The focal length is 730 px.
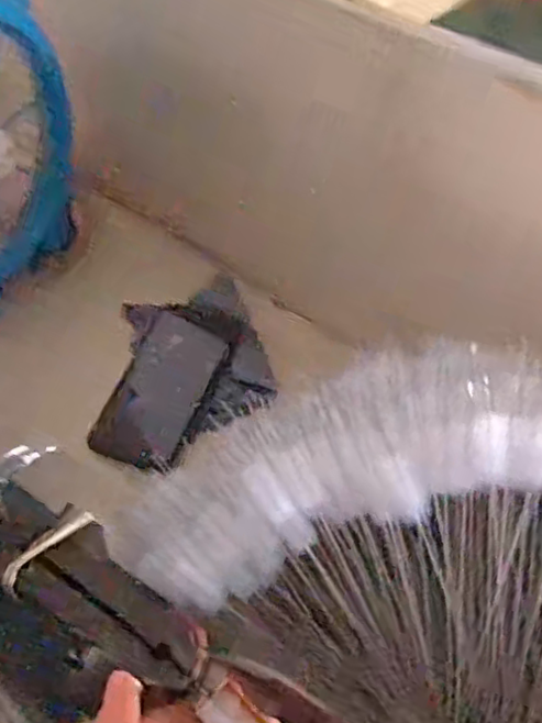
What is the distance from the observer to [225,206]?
769 mm

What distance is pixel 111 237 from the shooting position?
756 millimetres

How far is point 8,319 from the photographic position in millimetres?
714

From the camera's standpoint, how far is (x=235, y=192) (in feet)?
2.528

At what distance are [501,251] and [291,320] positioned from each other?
21.9 cm

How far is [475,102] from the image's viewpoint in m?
0.743

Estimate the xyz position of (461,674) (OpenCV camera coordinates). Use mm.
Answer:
(119, 197, 442)

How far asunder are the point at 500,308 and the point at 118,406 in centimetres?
39.6

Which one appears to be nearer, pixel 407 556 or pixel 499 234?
pixel 407 556

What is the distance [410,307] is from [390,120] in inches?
7.04

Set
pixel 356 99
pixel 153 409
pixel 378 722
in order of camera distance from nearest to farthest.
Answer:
pixel 378 722 → pixel 153 409 → pixel 356 99

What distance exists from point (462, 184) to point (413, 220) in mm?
56

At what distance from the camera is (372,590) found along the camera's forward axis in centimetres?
46.3

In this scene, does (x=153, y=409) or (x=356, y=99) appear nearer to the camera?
(x=153, y=409)

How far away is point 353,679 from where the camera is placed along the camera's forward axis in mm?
452

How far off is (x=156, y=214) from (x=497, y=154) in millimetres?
339

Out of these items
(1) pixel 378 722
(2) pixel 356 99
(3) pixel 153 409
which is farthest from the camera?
(2) pixel 356 99

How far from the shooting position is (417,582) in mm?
454

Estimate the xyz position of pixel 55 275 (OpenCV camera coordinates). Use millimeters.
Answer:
(-214, -82, 733)

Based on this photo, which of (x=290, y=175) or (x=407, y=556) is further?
(x=290, y=175)

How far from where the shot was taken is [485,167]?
0.756 m

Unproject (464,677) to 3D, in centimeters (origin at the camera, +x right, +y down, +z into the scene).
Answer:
(12.1, 19.9, 44.2)
